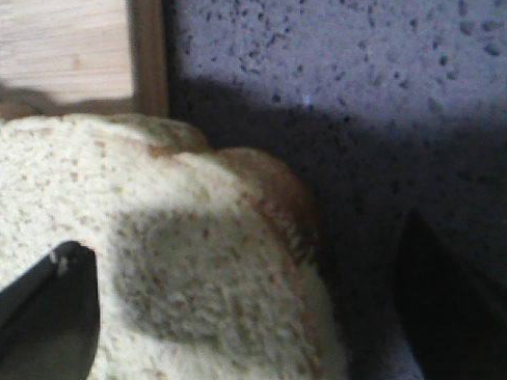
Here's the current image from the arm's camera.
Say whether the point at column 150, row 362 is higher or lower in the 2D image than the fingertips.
The point at column 150, row 362 is lower in the 2D image.

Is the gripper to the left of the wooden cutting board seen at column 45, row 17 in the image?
no

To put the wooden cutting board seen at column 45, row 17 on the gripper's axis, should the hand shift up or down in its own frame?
Move the gripper up.

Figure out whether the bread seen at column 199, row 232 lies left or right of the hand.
It's left for the bread seen at column 199, row 232.

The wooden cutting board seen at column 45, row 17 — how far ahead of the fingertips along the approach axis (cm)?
Around 7.1 cm forward.

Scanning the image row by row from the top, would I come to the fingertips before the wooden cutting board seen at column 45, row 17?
No.

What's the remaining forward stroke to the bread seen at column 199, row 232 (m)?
About 0.008 m along the axis.

